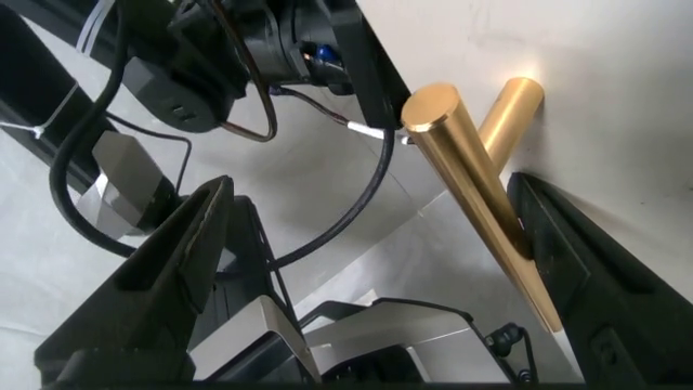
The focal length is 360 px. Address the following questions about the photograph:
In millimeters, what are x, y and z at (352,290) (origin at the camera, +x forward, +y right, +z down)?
(948, 20, 259)

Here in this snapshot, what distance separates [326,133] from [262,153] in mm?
133

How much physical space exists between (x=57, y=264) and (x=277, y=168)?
0.476 metres

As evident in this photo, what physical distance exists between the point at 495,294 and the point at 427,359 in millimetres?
298

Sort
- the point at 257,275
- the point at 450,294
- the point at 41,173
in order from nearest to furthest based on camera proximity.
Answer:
the point at 257,275, the point at 41,173, the point at 450,294

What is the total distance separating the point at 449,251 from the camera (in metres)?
0.830

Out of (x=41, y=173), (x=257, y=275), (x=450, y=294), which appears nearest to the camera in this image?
(x=257, y=275)

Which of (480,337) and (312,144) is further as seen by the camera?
(312,144)

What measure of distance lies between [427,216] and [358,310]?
0.373m

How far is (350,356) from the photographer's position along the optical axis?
0.567m

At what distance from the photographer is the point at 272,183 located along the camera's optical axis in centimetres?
75.4

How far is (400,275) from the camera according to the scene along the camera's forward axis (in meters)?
0.880

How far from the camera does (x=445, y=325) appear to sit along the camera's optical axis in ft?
1.706

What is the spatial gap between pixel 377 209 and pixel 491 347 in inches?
17.42

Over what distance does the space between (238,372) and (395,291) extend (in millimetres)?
558

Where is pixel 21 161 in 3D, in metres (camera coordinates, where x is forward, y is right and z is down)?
(0.569, -0.524, -0.052)

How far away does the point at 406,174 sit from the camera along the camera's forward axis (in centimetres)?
81.6

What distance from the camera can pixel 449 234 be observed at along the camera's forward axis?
85.0 centimetres

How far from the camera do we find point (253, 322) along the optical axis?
37.5cm

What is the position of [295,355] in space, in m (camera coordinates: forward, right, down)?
(0.371, -0.052, 0.170)

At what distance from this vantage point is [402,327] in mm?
551

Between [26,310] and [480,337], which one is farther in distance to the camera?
[26,310]

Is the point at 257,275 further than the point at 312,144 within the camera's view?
No
